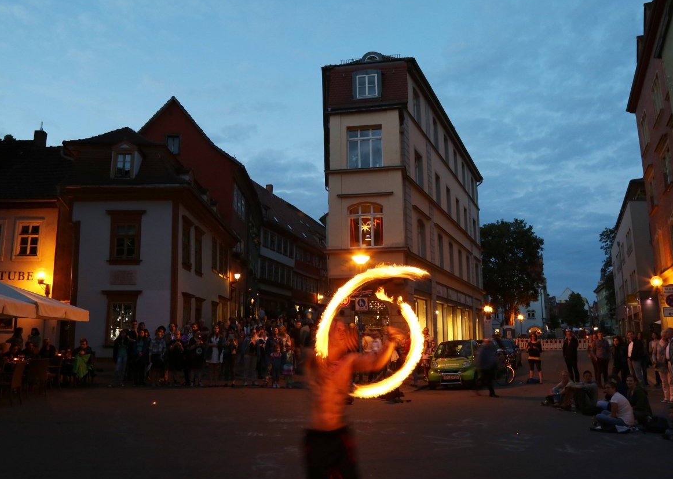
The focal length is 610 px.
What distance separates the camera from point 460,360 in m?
21.4

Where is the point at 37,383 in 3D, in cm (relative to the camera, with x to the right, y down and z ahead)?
(-910, 438, 1852)

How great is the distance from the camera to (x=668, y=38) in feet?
77.5

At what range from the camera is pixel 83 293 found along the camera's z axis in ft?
82.6

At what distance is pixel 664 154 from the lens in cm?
2651

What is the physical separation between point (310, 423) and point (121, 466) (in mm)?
4334

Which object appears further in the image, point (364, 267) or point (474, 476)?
point (364, 267)

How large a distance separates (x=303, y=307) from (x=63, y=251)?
122ft

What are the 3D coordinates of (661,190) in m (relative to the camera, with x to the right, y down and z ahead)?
(14.88, -2.24, 27.88)

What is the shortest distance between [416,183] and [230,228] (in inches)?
441

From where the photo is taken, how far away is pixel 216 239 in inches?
1340

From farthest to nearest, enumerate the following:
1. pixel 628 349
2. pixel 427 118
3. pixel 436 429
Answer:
pixel 427 118
pixel 628 349
pixel 436 429

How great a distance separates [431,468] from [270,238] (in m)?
45.1

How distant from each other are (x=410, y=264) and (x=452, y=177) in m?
14.3

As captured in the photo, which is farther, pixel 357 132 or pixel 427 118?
pixel 427 118

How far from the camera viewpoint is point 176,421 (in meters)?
12.6

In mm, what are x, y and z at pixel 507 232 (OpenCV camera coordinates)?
(19932, -783, 71146)

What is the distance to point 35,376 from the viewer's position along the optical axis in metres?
16.5

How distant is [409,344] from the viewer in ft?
70.0

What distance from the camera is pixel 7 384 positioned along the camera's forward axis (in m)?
15.0

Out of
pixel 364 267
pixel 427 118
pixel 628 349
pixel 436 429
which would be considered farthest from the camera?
pixel 427 118

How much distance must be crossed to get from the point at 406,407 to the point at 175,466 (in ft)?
27.7

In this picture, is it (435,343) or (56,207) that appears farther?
(435,343)
